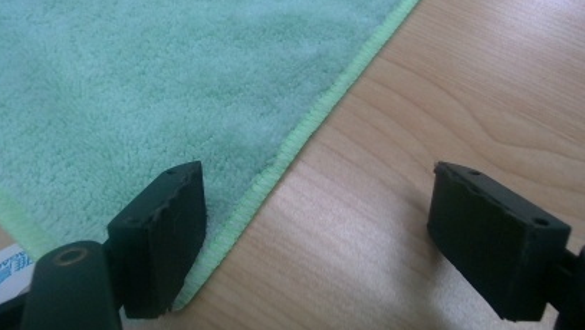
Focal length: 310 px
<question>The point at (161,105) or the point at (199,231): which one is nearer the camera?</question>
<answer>The point at (199,231) sits closer.</answer>
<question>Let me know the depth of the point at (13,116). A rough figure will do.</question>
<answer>107 mm or so.</answer>
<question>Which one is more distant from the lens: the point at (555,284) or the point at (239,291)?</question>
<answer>Farther: the point at (239,291)</answer>
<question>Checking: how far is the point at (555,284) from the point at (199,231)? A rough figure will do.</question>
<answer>Somewhere around 82 mm.</answer>
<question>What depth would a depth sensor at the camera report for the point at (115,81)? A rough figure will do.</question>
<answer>I'd estimate 116 mm.</answer>
